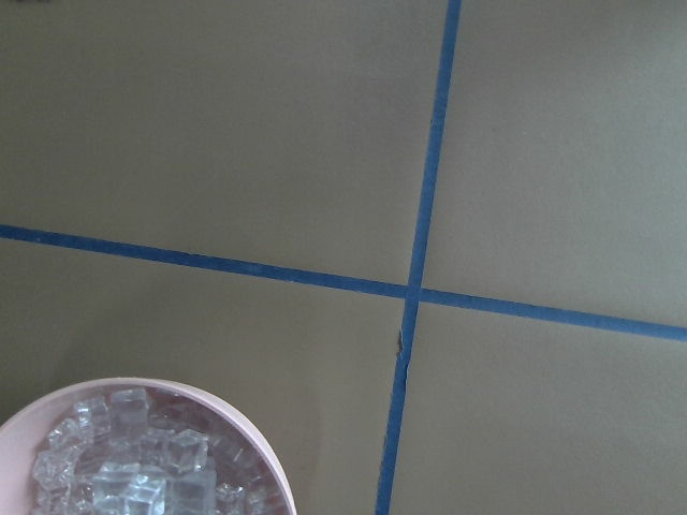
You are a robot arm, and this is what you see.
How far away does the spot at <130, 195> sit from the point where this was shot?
38.3 cm

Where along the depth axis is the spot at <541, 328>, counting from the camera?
37.2 cm

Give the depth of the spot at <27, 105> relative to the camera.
38.9 cm

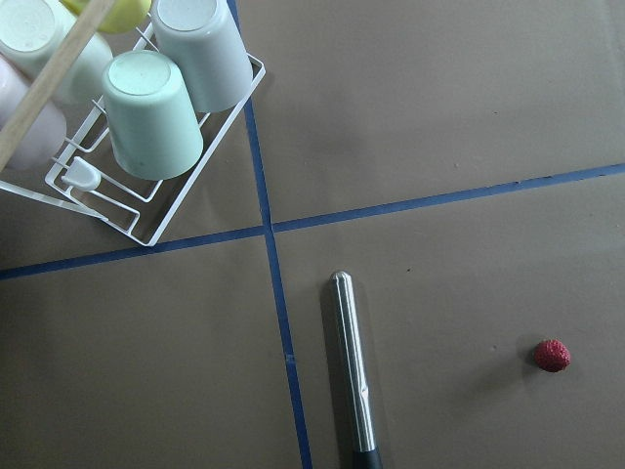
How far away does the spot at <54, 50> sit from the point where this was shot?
34.3 cm

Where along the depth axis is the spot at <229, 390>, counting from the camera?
45.5 cm

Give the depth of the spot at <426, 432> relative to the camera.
44.9 cm

